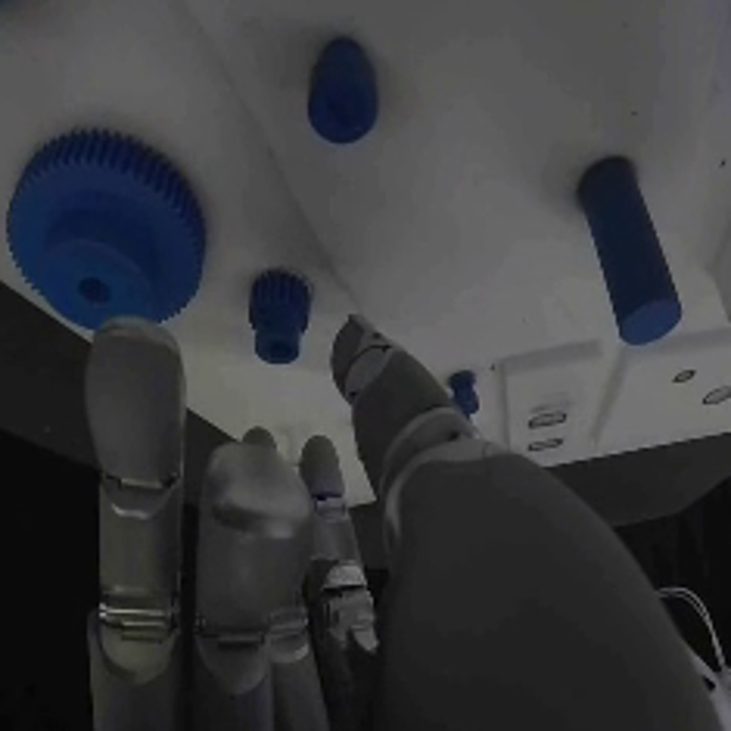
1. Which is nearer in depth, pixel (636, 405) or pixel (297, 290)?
pixel (297, 290)
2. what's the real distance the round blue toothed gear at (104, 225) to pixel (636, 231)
approx. 13.4 cm
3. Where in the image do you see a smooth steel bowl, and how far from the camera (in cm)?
not in view
